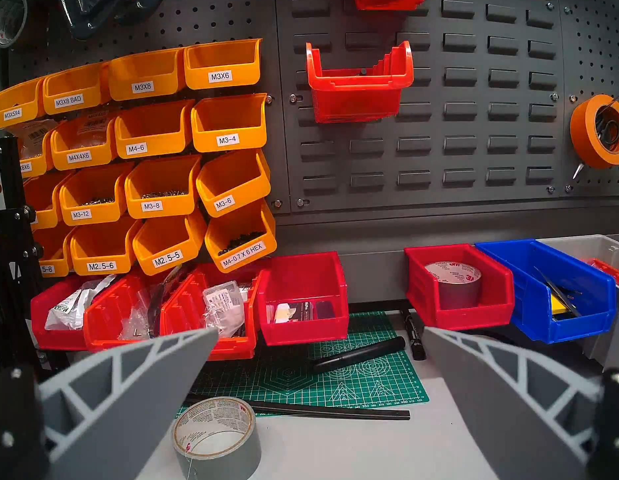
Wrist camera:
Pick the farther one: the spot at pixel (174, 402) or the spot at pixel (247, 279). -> the spot at pixel (247, 279)
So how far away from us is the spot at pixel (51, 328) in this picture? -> 37.3 cm
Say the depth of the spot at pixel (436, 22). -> 42.9 cm
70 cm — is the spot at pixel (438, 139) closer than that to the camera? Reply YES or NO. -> YES
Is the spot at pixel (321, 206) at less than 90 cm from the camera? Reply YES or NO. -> YES
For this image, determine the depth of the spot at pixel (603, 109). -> 42.6 cm
